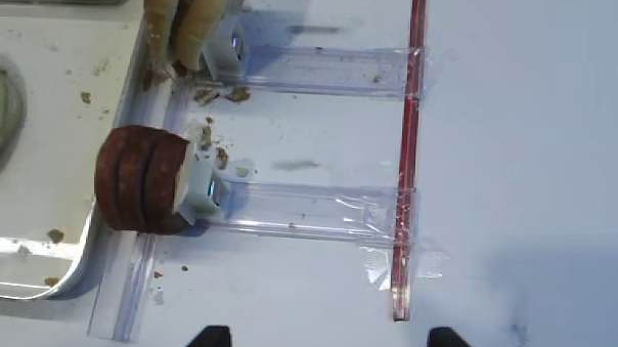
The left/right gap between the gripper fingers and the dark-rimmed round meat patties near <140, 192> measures 0.103 m to the left.
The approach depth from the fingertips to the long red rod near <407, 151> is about 0.229 m.
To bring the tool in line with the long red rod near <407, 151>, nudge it right.
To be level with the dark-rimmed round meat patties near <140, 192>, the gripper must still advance 0.161 m.
